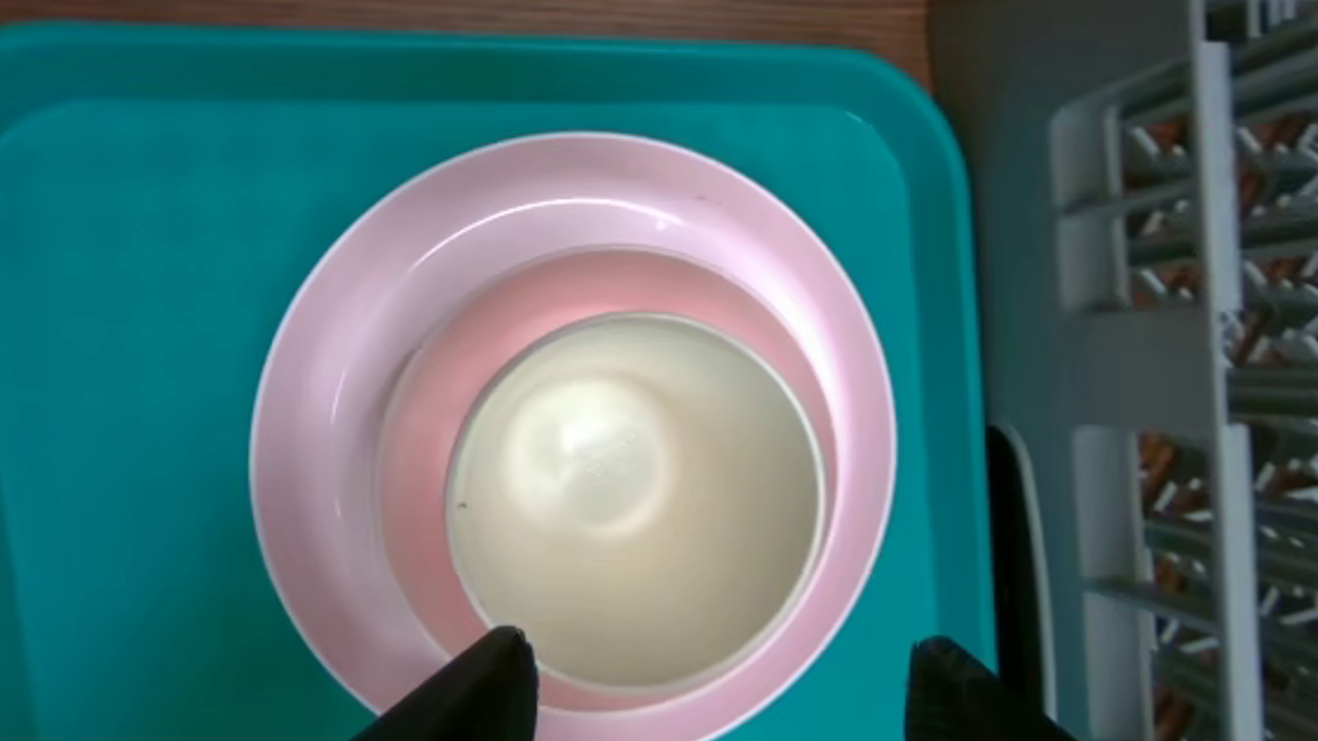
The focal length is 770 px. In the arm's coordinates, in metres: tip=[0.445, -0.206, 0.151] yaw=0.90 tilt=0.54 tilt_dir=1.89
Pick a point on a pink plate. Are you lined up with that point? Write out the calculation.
Pink plate: at (568, 193)
Spot straight below the gripper: (572, 500)
Error right in the picture ~ -0.003 m
Error up in the picture ~ 0.092 m
Picture right, in the arm's axes = (cos(yaw), sin(yaw)) = (cos(0.90), sin(0.90)) = (0.622, 0.783)
Picture up, in the arm's axes = (-sin(yaw), cos(yaw)) = (-0.783, 0.622)
Move = error right * picture right + error up * picture up = -0.003 * (0.622, 0.783) + 0.092 * (-0.783, 0.622) = (-0.074, 0.055) m
Target = tip + move = (0.445, -0.206) + (-0.074, 0.055) = (0.371, -0.151) m
Distance to move = sqrt((-0.074)**2 + 0.055**2) = 0.092 m
Lined up (within 0.02 m)? 0.092 >= 0.02, so no
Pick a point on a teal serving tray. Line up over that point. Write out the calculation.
Teal serving tray: at (188, 151)
Spot straight below the gripper: (572, 500)
Error right in the picture ~ -0.105 m
Error up in the picture ~ 0.098 m
Picture right, in the arm's axes = (cos(yaw), sin(yaw)) = (cos(0.90), sin(0.90)) = (0.622, 0.783)
Picture up, in the arm's axes = (-sin(yaw), cos(yaw)) = (-0.783, 0.622)
Move = error right * picture right + error up * picture up = -0.105 * (0.622, 0.783) + 0.098 * (-0.783, 0.622) = (-0.142, -0.021) m
Target = tip + move = (0.445, -0.206) + (-0.142, -0.021) = (0.303, -0.227) m
Distance to move = sqrt((-0.142)**2 + (-0.021)**2) = 0.144 m
Lined up already (within 0.02 m)? 0.144 >= 0.02, so no
